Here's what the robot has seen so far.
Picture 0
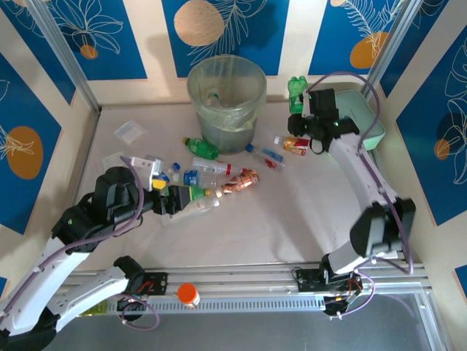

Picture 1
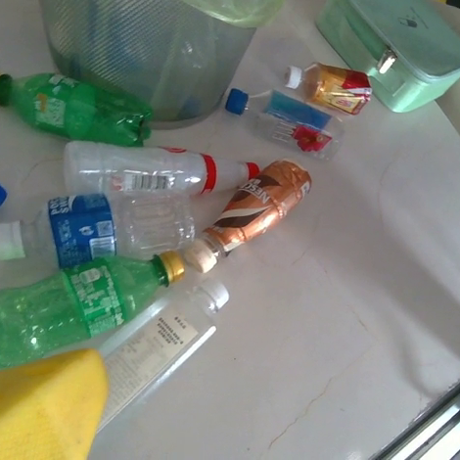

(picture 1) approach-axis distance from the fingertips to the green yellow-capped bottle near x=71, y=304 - 16 centimeters
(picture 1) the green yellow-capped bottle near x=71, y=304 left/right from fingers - left 17 centimeters
